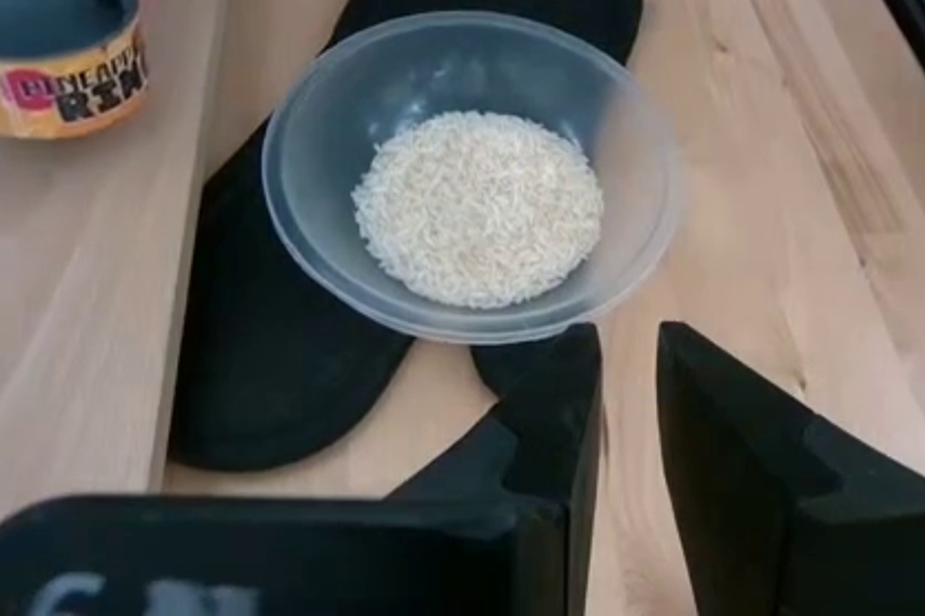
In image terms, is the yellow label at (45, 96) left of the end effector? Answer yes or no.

Yes.

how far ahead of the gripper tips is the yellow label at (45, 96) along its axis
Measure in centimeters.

Approximately 13 cm.

